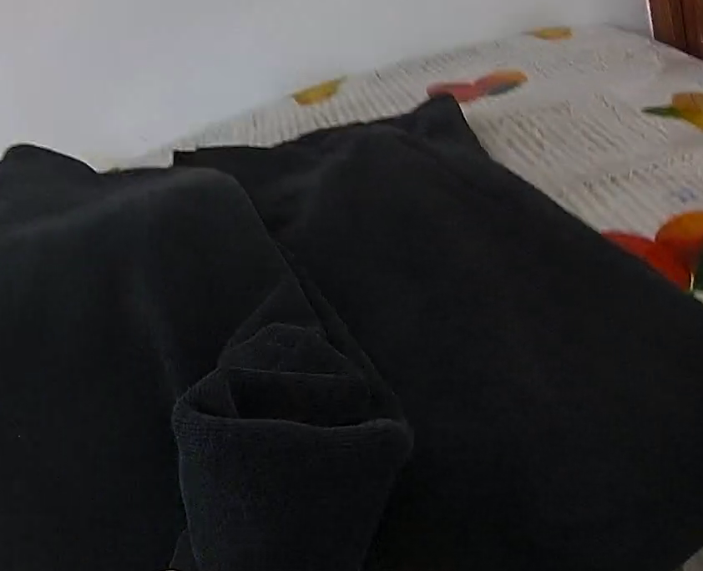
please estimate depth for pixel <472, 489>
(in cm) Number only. 11
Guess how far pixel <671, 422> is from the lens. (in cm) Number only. 11
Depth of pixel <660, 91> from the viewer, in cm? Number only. 30
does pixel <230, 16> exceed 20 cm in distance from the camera yep
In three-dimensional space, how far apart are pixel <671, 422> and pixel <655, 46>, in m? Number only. 0.40
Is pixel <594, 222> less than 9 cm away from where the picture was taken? nope
